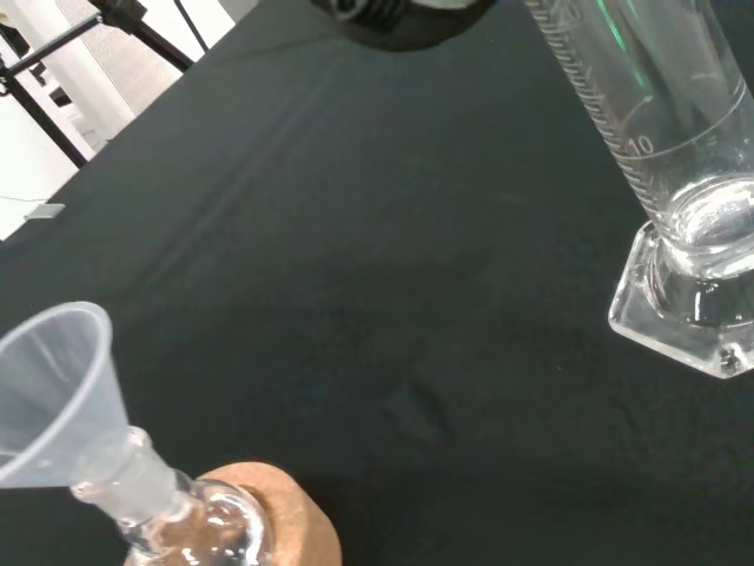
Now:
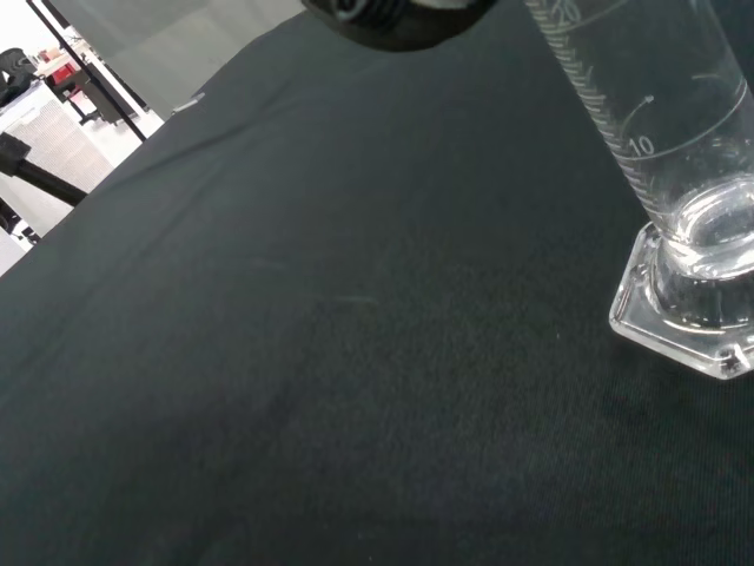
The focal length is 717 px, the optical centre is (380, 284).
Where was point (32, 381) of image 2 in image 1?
[217, 221]
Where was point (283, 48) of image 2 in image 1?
out of view
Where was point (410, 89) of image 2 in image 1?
[533, 28]
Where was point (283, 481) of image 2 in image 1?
[478, 307]
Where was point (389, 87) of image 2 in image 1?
[511, 21]
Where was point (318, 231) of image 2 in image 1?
[466, 140]
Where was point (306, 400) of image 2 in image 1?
[485, 260]
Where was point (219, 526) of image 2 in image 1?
[435, 328]
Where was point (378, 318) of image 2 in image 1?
[534, 213]
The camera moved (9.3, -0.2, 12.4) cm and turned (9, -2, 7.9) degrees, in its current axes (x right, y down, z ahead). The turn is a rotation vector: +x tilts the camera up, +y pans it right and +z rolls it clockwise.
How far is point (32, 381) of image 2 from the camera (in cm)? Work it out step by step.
Same point in image 1: (217, 221)
Lens distortion: small
Corrected for the turn = (217, 221) rotated by (-9, 2, -7.9) degrees = (244, 355)
Parallax in x = 244 - 32 = 212 px
Pixels from centre = 244 - 380 = -136 px
Depth = (focal length * move right - pixels from centre * move ahead) / parallax = (717 * 9.3 - (-136) * 12.4) / 212 = (6668.1 - (-1686.4)) / 212 = 8354.5 / 212 = 39.4 cm
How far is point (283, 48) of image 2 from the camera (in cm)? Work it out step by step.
Same point in image 1: out of view, so can't triangulate
Depth by eye: about 76.5 cm
